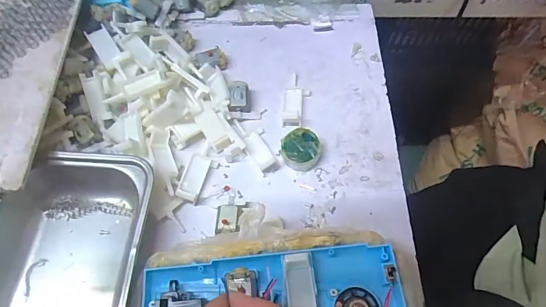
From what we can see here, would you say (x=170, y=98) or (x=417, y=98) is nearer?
(x=170, y=98)

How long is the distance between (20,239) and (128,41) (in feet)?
0.605

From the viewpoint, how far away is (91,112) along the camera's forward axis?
31.8cm

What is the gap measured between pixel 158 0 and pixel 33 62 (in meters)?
0.131

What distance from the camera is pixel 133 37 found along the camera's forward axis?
33.0cm

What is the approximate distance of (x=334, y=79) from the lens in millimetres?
355

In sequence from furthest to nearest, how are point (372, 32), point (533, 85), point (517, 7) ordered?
1. point (533, 85)
2. point (517, 7)
3. point (372, 32)

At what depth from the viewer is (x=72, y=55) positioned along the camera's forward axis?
32.2 cm

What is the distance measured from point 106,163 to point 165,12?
173 mm

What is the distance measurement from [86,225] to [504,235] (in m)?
0.356

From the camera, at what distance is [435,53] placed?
3.198ft

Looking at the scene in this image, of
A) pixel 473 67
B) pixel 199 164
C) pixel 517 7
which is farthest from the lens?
pixel 473 67

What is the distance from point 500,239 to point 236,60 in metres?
0.295

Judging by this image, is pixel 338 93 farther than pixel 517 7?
No

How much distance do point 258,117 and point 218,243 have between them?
126 millimetres

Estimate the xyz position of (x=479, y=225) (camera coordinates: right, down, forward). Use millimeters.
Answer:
(201, 70, 359)

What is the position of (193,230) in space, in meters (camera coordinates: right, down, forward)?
(-0.063, 0.061, 0.291)

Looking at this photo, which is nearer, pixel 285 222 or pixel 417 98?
pixel 285 222

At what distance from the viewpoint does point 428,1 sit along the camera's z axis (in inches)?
16.21

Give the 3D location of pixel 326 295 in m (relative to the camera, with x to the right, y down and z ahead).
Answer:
(0.035, 0.092, 0.240)

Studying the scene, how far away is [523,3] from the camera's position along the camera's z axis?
42.0 centimetres

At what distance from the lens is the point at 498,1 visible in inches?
16.34

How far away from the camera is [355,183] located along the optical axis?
0.309 m
